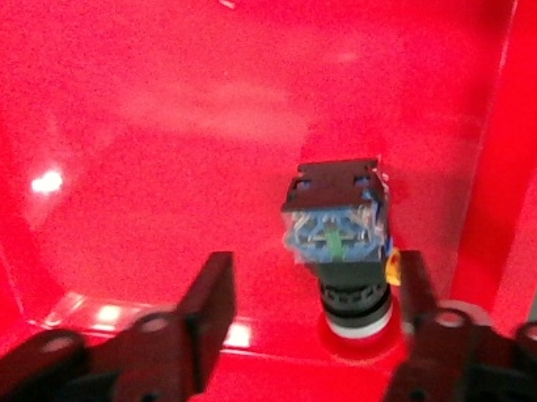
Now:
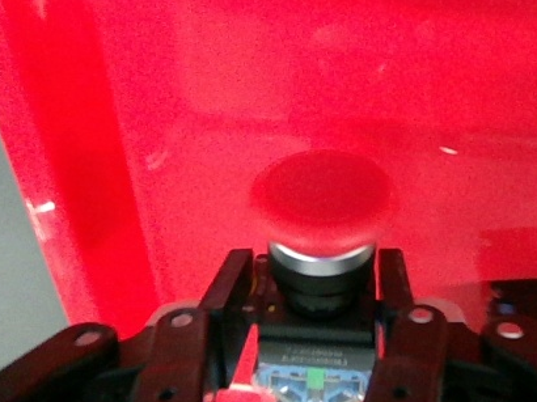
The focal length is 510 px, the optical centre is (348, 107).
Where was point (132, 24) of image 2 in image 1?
out of view
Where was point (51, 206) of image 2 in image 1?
out of view
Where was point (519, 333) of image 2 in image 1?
on the gripper
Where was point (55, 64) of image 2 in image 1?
out of view
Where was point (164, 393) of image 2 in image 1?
on the gripper
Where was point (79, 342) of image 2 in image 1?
on the gripper
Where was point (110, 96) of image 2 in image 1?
out of view
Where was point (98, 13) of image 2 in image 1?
out of view
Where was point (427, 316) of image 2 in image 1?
on the gripper
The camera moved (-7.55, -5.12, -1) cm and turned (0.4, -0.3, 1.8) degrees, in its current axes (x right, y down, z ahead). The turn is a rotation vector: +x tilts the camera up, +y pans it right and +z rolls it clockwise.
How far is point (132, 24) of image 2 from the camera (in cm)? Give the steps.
In image 1: out of view, so can't triangulate
Estimated depth ≈ 16.5 cm
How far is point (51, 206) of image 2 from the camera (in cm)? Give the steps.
In image 1: out of view, so can't triangulate
Estimated depth ≈ 17.4 cm
